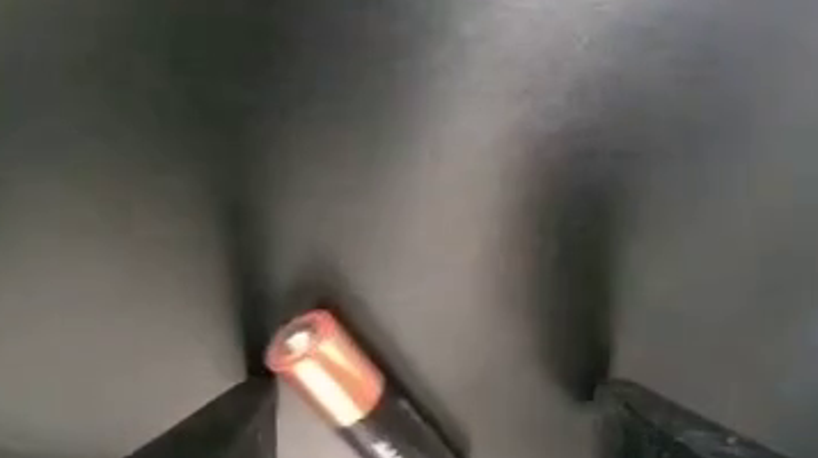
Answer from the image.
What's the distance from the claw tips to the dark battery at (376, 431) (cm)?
Around 1.0 centimetres
